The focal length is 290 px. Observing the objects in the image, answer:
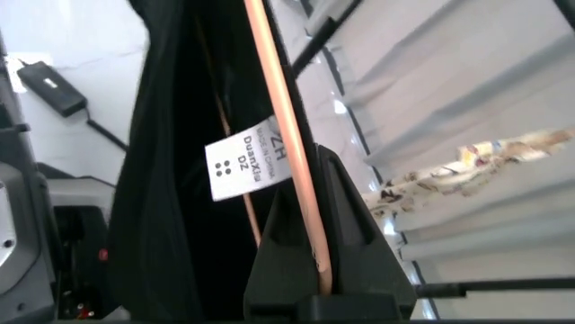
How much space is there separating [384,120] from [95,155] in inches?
55.55

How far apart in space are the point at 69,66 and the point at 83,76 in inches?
2.39

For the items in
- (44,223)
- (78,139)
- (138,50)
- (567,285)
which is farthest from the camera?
(138,50)

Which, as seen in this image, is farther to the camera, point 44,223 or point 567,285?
point 567,285

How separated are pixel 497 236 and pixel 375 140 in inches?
30.10

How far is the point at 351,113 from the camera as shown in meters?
1.80

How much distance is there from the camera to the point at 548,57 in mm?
1024

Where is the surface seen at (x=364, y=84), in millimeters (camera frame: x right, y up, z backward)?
(458, 453, -1679)

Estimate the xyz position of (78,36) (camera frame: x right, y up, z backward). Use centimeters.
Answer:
(-84.9, 51.6, -117.5)

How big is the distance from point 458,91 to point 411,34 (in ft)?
1.19

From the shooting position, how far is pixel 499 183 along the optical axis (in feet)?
3.97

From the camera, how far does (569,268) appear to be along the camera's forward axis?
105.0 cm

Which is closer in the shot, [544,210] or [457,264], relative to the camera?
[544,210]

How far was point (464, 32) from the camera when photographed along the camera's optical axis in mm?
1234

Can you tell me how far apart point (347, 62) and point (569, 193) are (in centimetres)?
125.5

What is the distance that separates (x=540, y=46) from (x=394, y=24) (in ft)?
2.12

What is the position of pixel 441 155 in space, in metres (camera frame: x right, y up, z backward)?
(0.767, 0.035, -1.415)

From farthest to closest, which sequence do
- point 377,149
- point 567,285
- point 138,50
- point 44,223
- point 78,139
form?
point 377,149
point 138,50
point 78,139
point 567,285
point 44,223

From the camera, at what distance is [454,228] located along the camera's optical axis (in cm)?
135.0

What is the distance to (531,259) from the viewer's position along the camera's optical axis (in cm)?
114.0

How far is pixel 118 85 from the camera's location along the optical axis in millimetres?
1172

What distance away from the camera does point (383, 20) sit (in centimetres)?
154.4
